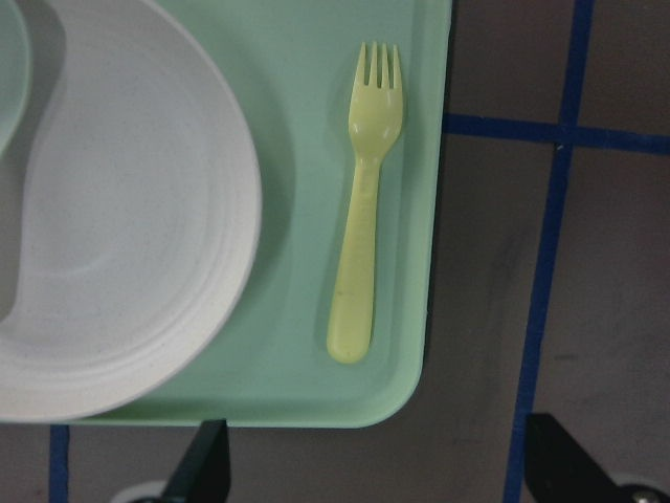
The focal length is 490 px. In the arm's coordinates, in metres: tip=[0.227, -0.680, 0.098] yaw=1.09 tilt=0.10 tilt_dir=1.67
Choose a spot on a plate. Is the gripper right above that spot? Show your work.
Plate: pixel (140, 225)
Spot straight below the gripper: (348, 362)
Error right in the picture ≈ -0.099 m
Error up in the picture ≈ 0.069 m
Picture right, in the arm's axes = (cos(yaw), sin(yaw)) = (cos(1.09), sin(1.09)) = (0.462, 0.887)
Picture up, in the arm's axes = (-sin(yaw), cos(yaw)) = (-0.887, 0.462)
Move = error right * picture right + error up * picture up = -0.099 * (0.462, 0.887) + 0.069 * (-0.887, 0.462) = (-0.107, -0.056) m
New position = tip + move = (0.227, -0.680) + (-0.107, -0.056) = (0.120, -0.736) m
Length of the move = sqrt((-0.107)^2 + (-0.056)^2) = 0.121 m
Lined up (within 0.02 m)? 0.121 >= 0.02, so no
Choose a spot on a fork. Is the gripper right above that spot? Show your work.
Fork: pixel (375, 109)
Spot straight below the gripper: (348, 362)
Error right in the picture ≈ 0.014 m
Error up in the picture ≈ 0.121 m
Picture right, in the arm's axes = (cos(yaw), sin(yaw)) = (cos(1.09), sin(1.09)) = (0.462, 0.887)
Picture up, in the arm's axes = (-sin(yaw), cos(yaw)) = (-0.887, 0.462)
Move = error right * picture right + error up * picture up = 0.014 * (0.462, 0.887) + 0.121 * (-0.887, 0.462) = (-0.101, 0.068) m
New position = tip + move = (0.227, -0.680) + (-0.101, 0.068) = (0.126, -0.612) m
Length of the move = sqrt((-0.101)^2 + 0.068^2) = 0.122 m
Lined up (within 0.02 m)? 0.122 >= 0.02, so no
